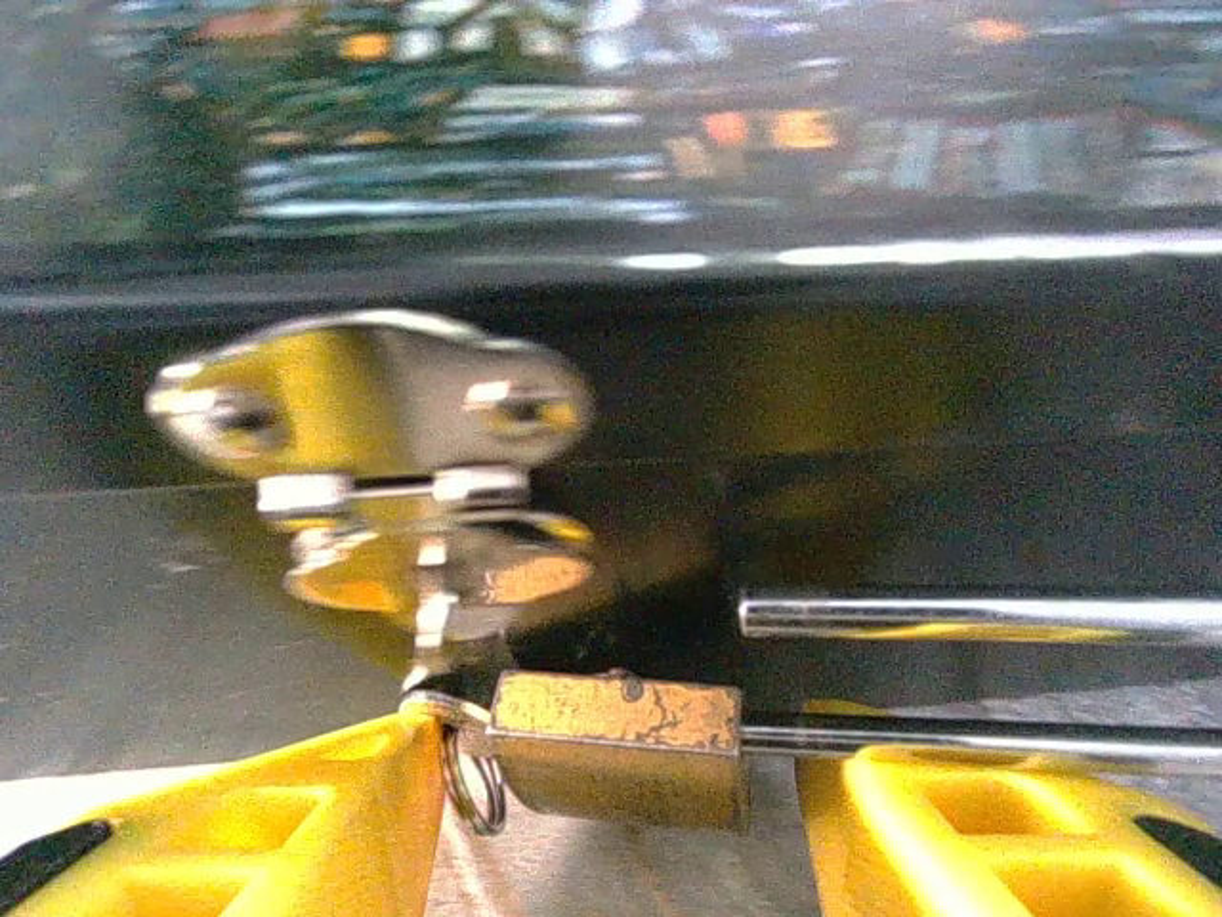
Measured across, the brass padlock comes to 3 cm.
Measured from the camera, the brass padlock is 8 cm away.
